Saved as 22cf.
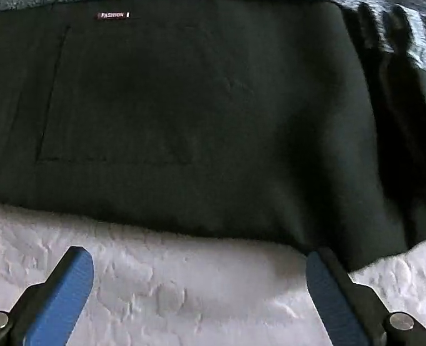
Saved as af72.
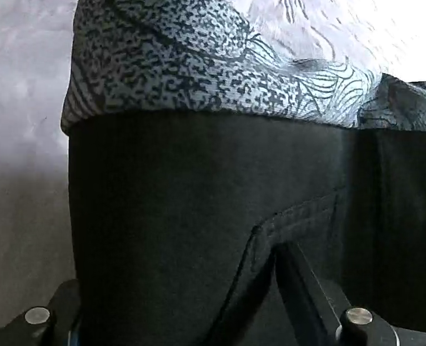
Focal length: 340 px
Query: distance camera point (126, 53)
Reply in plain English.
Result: The z-distance from the camera to point (126, 53) is 84 millimetres.
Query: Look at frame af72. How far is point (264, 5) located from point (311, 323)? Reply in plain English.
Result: Point (311, 323) lies at a distance from point (264, 5) of about 307 millimetres.
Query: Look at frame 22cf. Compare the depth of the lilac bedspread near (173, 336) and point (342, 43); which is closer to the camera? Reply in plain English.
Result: From the camera's viewpoint, the closer of the lilac bedspread near (173, 336) and point (342, 43) is the lilac bedspread near (173, 336).
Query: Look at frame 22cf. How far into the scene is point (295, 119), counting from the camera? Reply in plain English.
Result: The camera sees point (295, 119) at a depth of 205 millimetres.
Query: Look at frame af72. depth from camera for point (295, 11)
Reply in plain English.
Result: The camera is separated from point (295, 11) by 334 millimetres.
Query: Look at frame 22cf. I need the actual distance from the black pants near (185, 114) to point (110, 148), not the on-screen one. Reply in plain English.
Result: Measured point to point, the black pants near (185, 114) and point (110, 148) are 49 millimetres apart.
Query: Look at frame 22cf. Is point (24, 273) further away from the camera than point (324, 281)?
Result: Yes.
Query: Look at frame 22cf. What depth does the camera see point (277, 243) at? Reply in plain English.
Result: The range from the camera to point (277, 243) is 200 millimetres.
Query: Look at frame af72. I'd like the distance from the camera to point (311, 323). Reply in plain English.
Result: Seen from the camera, point (311, 323) lies at a depth of 80 millimetres.
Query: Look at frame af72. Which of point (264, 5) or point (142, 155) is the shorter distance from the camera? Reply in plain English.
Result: Of point (264, 5) and point (142, 155), the lower depth value goes to point (142, 155).
